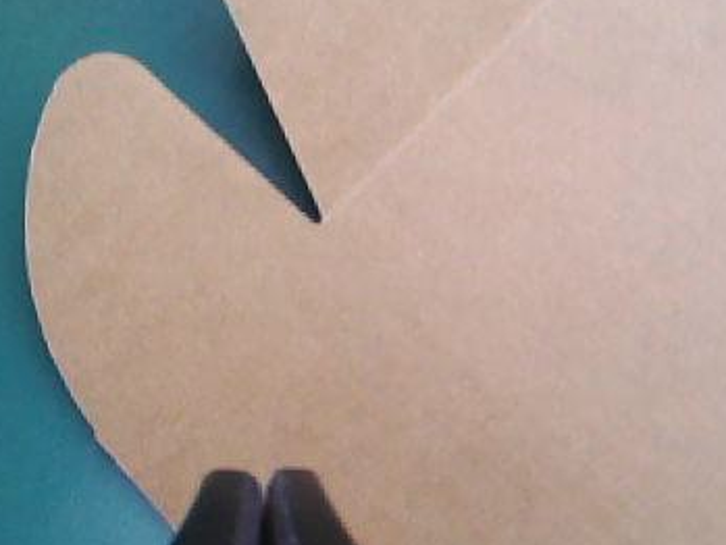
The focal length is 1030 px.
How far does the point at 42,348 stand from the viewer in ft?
1.062

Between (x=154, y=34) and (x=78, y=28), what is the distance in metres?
0.028

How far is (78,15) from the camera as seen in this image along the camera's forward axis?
362 mm

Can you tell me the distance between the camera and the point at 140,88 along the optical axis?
33.6cm

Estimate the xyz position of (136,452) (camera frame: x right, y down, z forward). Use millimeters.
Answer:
(-69, 55, 306)

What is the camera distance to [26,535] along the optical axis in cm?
30.8

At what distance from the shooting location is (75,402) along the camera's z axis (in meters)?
0.315

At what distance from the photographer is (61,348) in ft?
1.044

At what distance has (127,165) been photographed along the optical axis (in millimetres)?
328

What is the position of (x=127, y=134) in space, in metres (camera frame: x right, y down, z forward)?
(-0.077, -0.045, 0.331)

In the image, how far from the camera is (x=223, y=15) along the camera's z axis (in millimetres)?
359

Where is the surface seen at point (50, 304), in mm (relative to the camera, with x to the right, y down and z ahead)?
(-100, 10, 322)

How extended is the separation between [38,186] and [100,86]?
4.0cm

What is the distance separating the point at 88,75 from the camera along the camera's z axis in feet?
1.118
